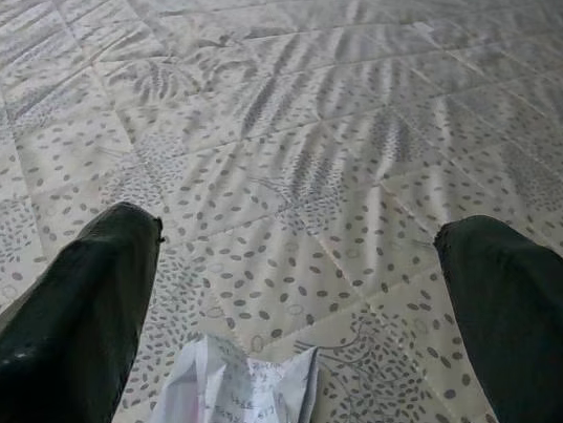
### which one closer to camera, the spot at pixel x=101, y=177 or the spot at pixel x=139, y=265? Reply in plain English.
For the spot at pixel x=101, y=177 versus the spot at pixel x=139, y=265, closer to the camera is the spot at pixel x=139, y=265.

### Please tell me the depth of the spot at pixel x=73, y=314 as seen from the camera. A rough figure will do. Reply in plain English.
Measured from the camera, the spot at pixel x=73, y=314 is 6cm away.

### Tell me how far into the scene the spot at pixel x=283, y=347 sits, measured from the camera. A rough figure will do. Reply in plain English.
The depth of the spot at pixel x=283, y=347 is 28cm.

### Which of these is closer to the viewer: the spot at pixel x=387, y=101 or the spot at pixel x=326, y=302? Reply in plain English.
The spot at pixel x=387, y=101 and the spot at pixel x=326, y=302 differ in depth, and the closer of them is the spot at pixel x=326, y=302.

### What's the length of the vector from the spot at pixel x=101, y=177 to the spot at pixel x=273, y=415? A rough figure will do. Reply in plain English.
Between the spot at pixel x=101, y=177 and the spot at pixel x=273, y=415, the distance is 24cm.

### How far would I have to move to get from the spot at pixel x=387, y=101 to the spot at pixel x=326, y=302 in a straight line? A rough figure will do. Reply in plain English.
Measured point to point, the spot at pixel x=387, y=101 and the spot at pixel x=326, y=302 are 28cm apart.

